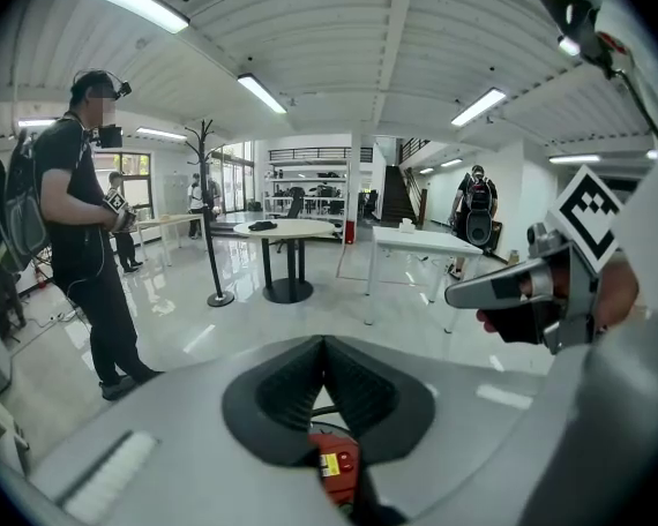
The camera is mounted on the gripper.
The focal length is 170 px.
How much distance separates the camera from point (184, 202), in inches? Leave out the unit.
157.3

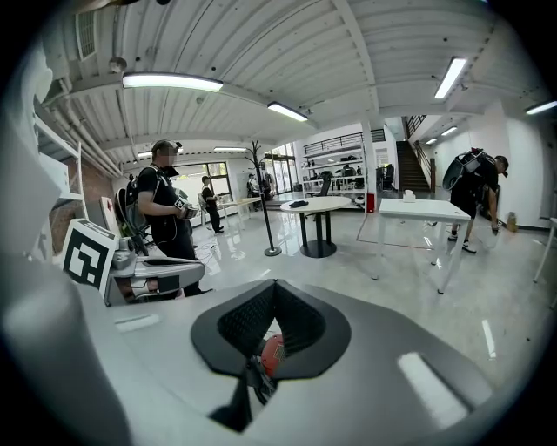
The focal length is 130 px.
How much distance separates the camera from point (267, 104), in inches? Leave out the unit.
79.7

